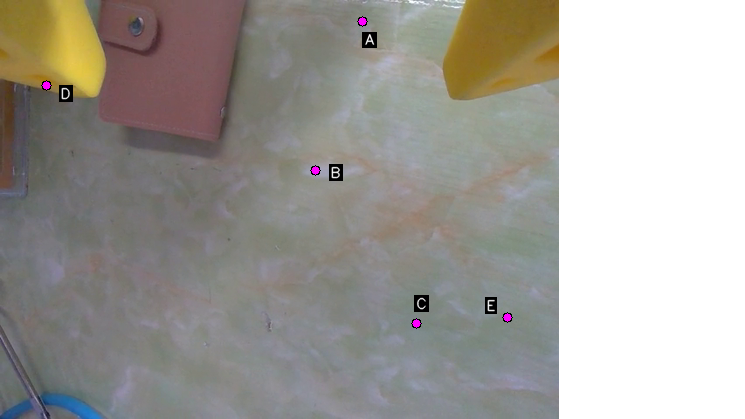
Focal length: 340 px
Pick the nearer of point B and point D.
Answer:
Point D.
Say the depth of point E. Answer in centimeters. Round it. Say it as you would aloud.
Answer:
Fifteen centimetres.
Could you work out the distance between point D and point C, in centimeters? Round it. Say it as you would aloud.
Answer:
Seventeen centimetres.
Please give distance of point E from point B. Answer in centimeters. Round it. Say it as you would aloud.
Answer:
Eleven centimetres.
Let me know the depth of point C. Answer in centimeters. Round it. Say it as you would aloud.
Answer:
Sixteen centimetres.
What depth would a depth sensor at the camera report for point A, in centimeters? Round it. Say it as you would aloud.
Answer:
Sixteen centimetres.
